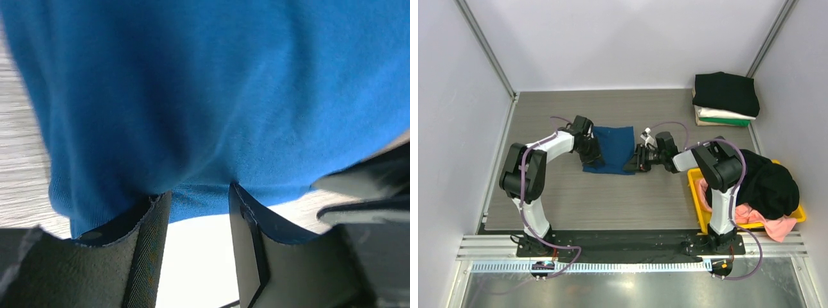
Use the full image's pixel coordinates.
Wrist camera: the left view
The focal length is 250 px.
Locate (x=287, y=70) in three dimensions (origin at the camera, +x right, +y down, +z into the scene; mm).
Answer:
(43, -44, 130)

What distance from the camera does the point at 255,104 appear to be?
0.442 ft

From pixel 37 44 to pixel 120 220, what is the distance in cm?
6.7

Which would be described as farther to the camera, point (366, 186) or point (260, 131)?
point (366, 186)

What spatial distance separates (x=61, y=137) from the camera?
10.4cm

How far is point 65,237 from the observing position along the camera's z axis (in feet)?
0.49

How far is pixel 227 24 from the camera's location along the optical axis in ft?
0.34

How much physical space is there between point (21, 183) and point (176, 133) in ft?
0.26

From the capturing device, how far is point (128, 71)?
0.326 feet

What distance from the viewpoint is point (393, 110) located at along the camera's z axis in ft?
0.58

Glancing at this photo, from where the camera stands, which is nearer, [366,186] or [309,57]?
[309,57]

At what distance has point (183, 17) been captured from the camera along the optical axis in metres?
0.10

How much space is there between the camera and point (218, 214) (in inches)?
7.03

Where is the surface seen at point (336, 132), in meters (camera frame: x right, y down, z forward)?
(0.090, -0.016, 0.171)

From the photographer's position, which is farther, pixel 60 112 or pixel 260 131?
pixel 260 131

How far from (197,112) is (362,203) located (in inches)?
5.56

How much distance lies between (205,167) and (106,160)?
0.182ft

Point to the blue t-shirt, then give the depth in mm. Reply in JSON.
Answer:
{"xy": [211, 96], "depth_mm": 119}
